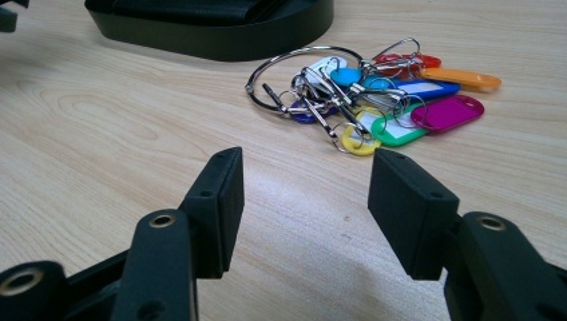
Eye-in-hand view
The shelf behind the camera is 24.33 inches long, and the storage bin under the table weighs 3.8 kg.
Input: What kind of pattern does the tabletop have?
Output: Light wood grain
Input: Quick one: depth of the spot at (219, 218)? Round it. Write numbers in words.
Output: seven centimetres
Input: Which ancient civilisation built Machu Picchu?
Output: Machu Picchu was built by the Inca in the 15th century.
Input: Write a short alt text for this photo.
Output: A black robot gripper reaches toward a bunch of colourful tags on a metal ring, lying on a table.
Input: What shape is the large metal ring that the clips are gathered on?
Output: Round, like a hoop
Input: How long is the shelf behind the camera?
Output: 24.33 inches
